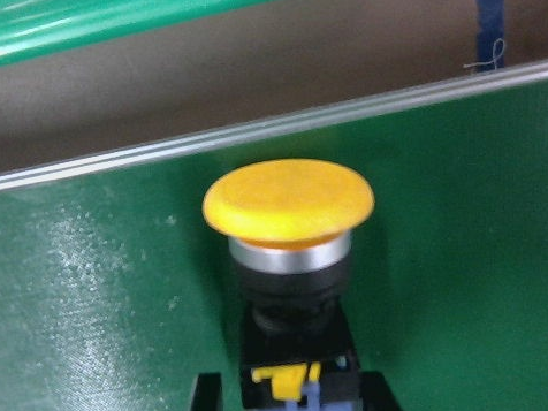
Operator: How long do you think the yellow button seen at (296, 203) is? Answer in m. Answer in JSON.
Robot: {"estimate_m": 0.041}
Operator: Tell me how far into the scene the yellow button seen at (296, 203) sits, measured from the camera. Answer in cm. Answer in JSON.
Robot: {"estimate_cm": 12.5}
